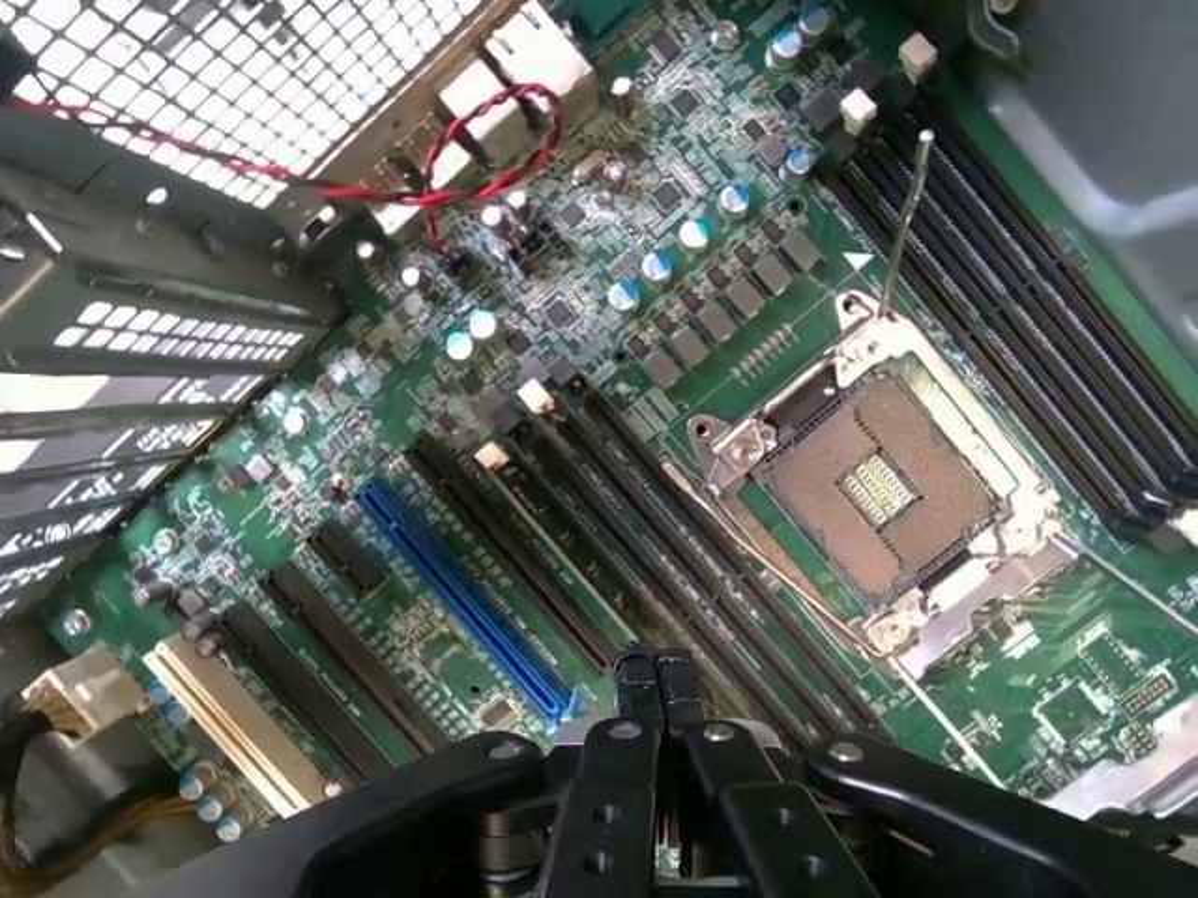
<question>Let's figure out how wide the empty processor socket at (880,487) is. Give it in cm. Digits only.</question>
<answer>4.9</answer>
